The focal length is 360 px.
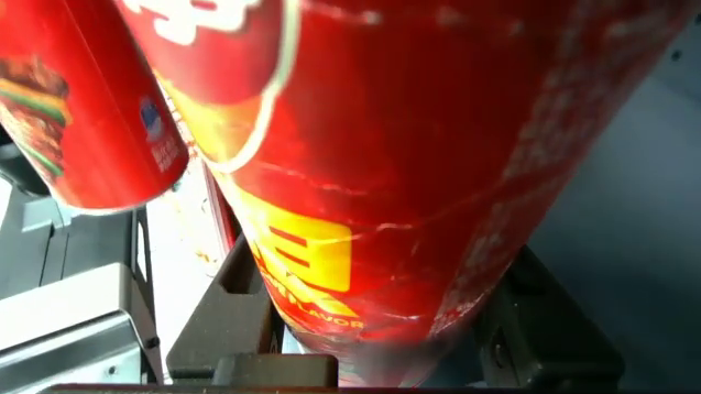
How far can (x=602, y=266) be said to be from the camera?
18.4cm

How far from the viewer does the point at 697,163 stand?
0.206m

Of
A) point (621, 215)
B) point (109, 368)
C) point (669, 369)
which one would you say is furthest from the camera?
point (109, 368)

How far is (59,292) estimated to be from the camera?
1.045ft

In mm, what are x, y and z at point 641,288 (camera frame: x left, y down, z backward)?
(-142, 45, -174)

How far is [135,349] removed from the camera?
306 mm

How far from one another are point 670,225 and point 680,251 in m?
0.016

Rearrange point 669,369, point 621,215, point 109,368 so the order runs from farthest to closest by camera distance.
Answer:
1. point 109,368
2. point 621,215
3. point 669,369

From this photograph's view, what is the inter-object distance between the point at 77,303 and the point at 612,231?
404mm

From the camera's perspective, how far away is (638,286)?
0.175m

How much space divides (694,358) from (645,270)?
0.041 meters

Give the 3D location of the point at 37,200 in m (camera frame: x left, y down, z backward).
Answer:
(0.359, 0.004, -0.405)

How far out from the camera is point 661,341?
160mm

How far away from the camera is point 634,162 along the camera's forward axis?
0.215 m

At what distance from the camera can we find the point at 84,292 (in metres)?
0.315

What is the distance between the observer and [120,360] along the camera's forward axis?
0.996ft

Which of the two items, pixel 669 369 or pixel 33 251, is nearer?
pixel 669 369

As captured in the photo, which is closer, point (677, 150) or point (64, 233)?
point (677, 150)

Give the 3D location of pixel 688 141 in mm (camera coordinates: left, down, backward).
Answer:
(-203, -33, -214)

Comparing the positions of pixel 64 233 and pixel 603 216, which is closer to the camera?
pixel 603 216

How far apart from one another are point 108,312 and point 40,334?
5.7 cm

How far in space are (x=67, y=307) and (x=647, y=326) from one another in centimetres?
41.0

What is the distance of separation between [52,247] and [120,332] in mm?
135
